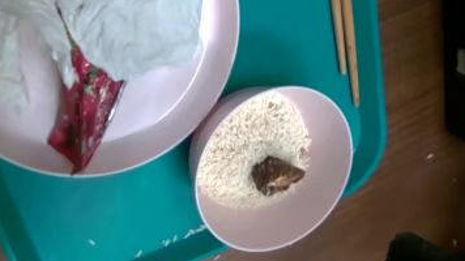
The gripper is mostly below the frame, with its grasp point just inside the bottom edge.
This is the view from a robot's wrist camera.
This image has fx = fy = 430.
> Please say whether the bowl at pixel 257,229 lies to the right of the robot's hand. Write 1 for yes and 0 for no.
1
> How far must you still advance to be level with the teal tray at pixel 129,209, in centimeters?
17.1 cm.
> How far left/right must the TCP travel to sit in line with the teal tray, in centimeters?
4.2 cm left.
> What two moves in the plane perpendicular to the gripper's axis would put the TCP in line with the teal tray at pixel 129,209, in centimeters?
4.2 cm left and 13.6 cm down.
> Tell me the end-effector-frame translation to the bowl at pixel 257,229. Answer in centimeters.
5.2 cm right, 15.4 cm down and 17.0 cm forward.
